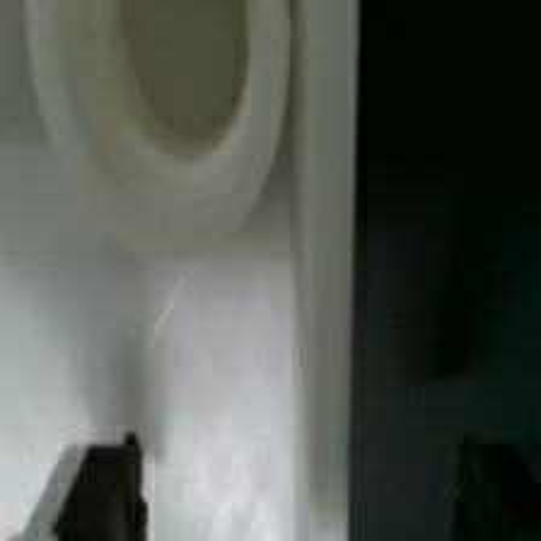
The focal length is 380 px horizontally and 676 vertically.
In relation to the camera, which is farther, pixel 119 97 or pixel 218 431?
pixel 218 431

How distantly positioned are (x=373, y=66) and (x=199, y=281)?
0.052 meters

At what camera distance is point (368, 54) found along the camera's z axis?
0.297ft

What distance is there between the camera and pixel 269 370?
0.104m

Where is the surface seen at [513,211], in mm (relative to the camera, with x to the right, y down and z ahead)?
(62, -8, 99)

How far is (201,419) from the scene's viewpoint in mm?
105

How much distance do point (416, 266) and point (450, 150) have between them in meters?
0.018

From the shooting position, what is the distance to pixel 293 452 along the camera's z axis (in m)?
0.108

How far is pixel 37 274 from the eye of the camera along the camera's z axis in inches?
3.81

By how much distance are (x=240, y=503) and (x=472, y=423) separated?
0.068 m

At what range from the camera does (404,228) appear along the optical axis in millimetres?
99

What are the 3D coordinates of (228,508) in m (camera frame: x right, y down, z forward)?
(-0.013, 0.040, 0.111)

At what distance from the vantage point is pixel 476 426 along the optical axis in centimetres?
11.1

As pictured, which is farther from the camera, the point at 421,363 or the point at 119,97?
the point at 421,363

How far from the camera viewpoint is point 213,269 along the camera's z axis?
0.098 meters

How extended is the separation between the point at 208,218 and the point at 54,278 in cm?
4.4

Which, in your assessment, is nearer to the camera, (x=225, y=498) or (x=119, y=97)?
(x=119, y=97)

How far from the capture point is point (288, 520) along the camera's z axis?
11.2 cm

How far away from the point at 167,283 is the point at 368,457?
6.3cm

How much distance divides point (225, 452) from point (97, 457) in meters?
0.038

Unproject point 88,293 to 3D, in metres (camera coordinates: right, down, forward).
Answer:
(-0.048, 0.004, 0.098)
